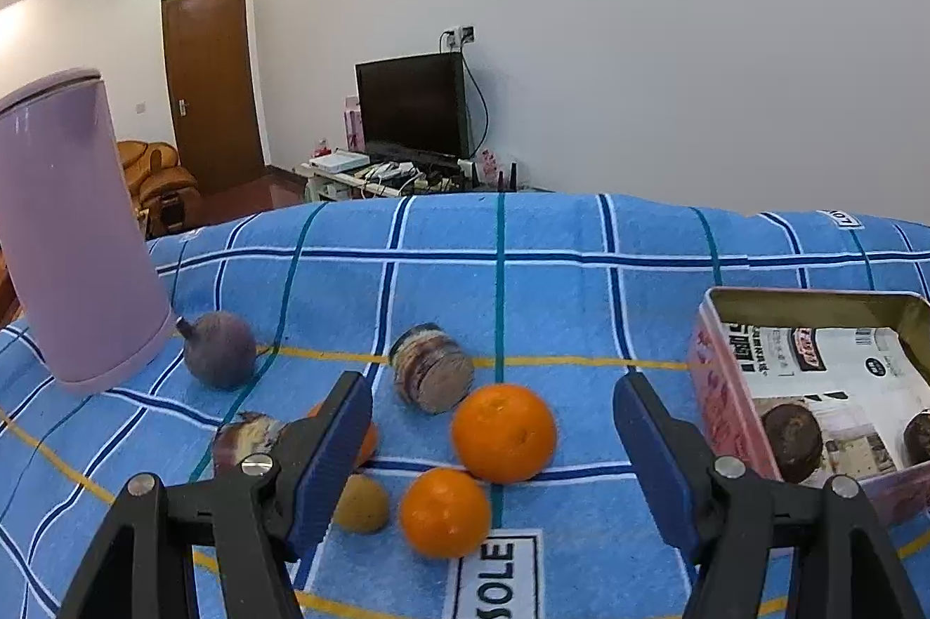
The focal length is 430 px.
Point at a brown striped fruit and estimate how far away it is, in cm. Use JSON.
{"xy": [430, 368], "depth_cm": 20.7}
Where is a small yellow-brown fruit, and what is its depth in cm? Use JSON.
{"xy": [360, 502], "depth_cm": 15.0}
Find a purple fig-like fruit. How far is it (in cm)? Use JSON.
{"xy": [219, 349], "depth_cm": 21.8}
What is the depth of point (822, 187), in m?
0.922
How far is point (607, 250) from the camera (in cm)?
29.4
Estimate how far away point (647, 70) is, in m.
1.189
